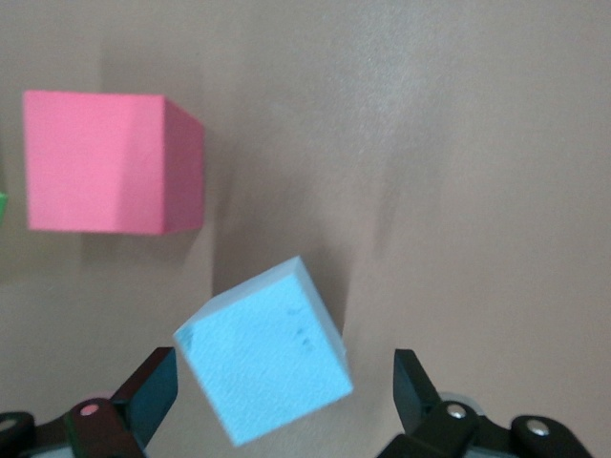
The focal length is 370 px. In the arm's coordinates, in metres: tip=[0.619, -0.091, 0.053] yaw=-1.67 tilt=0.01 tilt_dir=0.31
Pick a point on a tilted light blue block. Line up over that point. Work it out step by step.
Tilted light blue block: pixel (263, 362)
Going straight down, the gripper lands at: (285, 372)
Offset right in the image ~ -0.010 m
Offset up in the image ~ 0.007 m
Image right, in the arm's axes = (cos(yaw), sin(yaw)) = (cos(-1.67), sin(-1.67)) = (-0.099, -0.995)
Image up, in the arm's axes = (-sin(yaw), cos(yaw)) = (0.995, -0.099)
Move = offset right * image right + offset up * image up = -0.010 * (-0.099, -0.995) + 0.007 * (0.995, -0.099) = (0.008, 0.009) m
New position = tip + move = (0.619, -0.091) + (0.008, 0.009) = (0.627, -0.082) m
Length of the move = sqrt(0.008**2 + 0.009**2) = 0.012 m
Lined up to begin with (within 0.02 m)? 0.012 < 0.02, so yes
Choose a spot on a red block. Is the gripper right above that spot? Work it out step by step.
Red block: pixel (109, 162)
Going straight down, the gripper lands at: (285, 372)
Offset right in the image ~ -0.074 m
Offset up in the image ~ 0.094 m
Image right, in the arm's axes = (cos(yaw), sin(yaw)) = (cos(-1.67), sin(-1.67)) = (-0.099, -0.995)
Image up, in the arm's axes = (-sin(yaw), cos(yaw)) = (0.995, -0.099)
Move = offset right * image right + offset up * image up = -0.074 * (-0.099, -0.995) + 0.094 * (0.995, -0.099) = (0.101, 0.064) m
New position = tip + move = (0.619, -0.091) + (0.101, 0.064) = (0.720, -0.027) m
Length of the move = sqrt(0.101**2 + 0.064**2) = 0.120 m
Lined up (within 0.02 m)? 0.120 >= 0.02, so no
